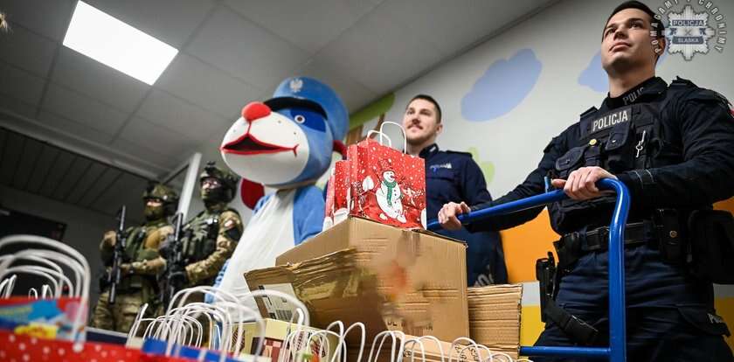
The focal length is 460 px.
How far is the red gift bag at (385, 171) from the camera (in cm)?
100.1
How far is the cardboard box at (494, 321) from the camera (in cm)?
94.6
